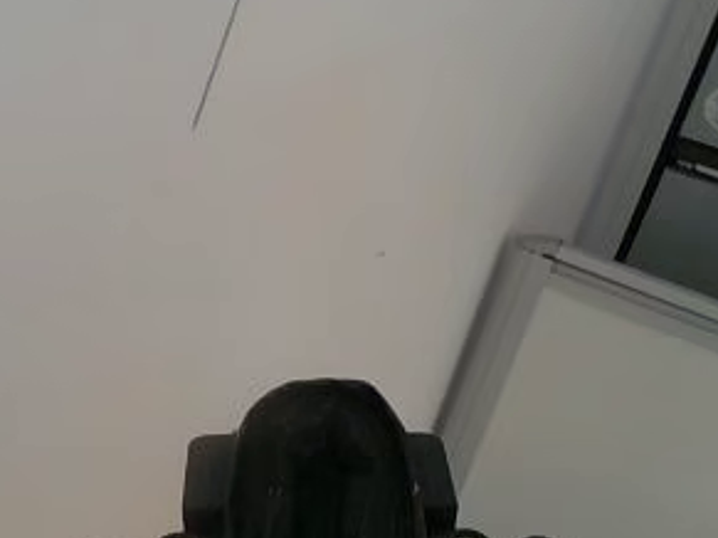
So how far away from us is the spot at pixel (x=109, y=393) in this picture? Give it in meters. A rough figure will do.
0.38 meters.

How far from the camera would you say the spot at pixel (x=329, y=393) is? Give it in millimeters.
170 millimeters.

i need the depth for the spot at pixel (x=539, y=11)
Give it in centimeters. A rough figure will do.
62 centimeters.

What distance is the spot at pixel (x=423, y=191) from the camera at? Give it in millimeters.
576 millimeters.

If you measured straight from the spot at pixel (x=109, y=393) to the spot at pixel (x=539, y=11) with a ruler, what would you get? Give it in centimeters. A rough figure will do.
38 centimeters.

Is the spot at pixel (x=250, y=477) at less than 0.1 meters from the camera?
Nope.

